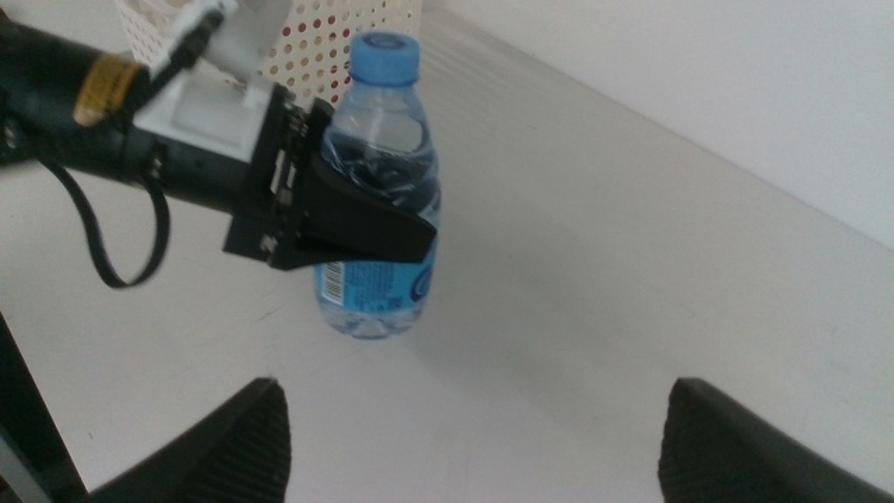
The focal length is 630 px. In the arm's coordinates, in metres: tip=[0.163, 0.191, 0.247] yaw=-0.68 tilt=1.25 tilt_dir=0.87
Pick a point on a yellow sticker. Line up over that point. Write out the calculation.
Yellow sticker: pixel (113, 71)
Spot straight below the gripper: below the image
Gap right in the image: about -0.141 m
Gap up in the image: about 0.171 m
Image right, in the arm's axes = (cos(yaw), sin(yaw)) = (cos(-0.68), sin(-0.68)) = (0.778, -0.629)
Image up, in the arm's axes = (-sin(yaw), cos(yaw)) = (0.629, 0.778)
Move = gap right * image right + gap up * image up = -0.141 * (0.778, -0.629) + 0.171 * (0.629, 0.778) = (-0.002, 0.222) m
Target = tip + move = (0.163, 0.191) + (-0.002, 0.222) = (0.161, 0.413) m
Length of the move = sqrt((-0.002)^2 + 0.222^2) = 0.222 m
Lined up before the move (within 0.02 m)? 0.222 >= 0.02, so no
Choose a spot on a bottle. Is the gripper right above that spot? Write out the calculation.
Bottle: pixel (377, 139)
Spot straight below the gripper: below the image
Gap right in the image: about -0.036 m
Gap up in the image: about 0.181 m
Image right, in the arm's axes = (cos(yaw), sin(yaw)) = (cos(-0.68), sin(-0.68)) = (0.778, -0.629)
Image up, in the arm's axes = (-sin(yaw), cos(yaw)) = (0.629, 0.778)
Move = gap right * image right + gap up * image up = -0.036 * (0.778, -0.629) + 0.181 * (0.629, 0.778) = (0.086, 0.163) m
Target = tip + move = (0.163, 0.191) + (0.086, 0.163) = (0.249, 0.354) m
Length of the move = sqrt(0.086^2 + 0.163^2) = 0.184 m
Lined up (within 0.02 m)? 0.184 >= 0.02, so no
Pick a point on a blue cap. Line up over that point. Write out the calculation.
Blue cap: pixel (383, 49)
Spot straight below the gripper: below the image
Gap right in the image: about -0.035 m
Gap up in the image: about 0.198 m
Image right, in the arm's axes = (cos(yaw), sin(yaw)) = (cos(-0.68), sin(-0.68)) = (0.778, -0.629)
Image up, in the arm's axes = (-sin(yaw), cos(yaw)) = (0.629, 0.778)
Move = gap right * image right + gap up * image up = -0.035 * (0.778, -0.629) + 0.198 * (0.629, 0.778) = (0.097, 0.176) m
Target = tip + move = (0.163, 0.191) + (0.097, 0.176) = (0.260, 0.367) m
Length of the move = sqrt(0.097^2 + 0.176^2) = 0.201 m
Lined up before the move (within 0.02 m)? 0.201 >= 0.02, so no
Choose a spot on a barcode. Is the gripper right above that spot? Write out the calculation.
Barcode: pixel (337, 281)
Spot straight below the gripper: below the image
Gap right in the image: about -0.057 m
Gap up in the image: about 0.177 m
Image right, in the arm's axes = (cos(yaw), sin(yaw)) = (cos(-0.68), sin(-0.68)) = (0.778, -0.629)
Image up, in the arm's axes = (-sin(yaw), cos(yaw)) = (0.629, 0.778)
Move = gap right * image right + gap up * image up = -0.057 * (0.778, -0.629) + 0.177 * (0.629, 0.778) = (0.067, 0.174) m
Target = tip + move = (0.163, 0.191) + (0.067, 0.174) = (0.230, 0.365) m
Length of the move = sqrt(0.067^2 + 0.174^2) = 0.186 m
Lined up (within 0.02 m)? 0.186 >= 0.02, so no
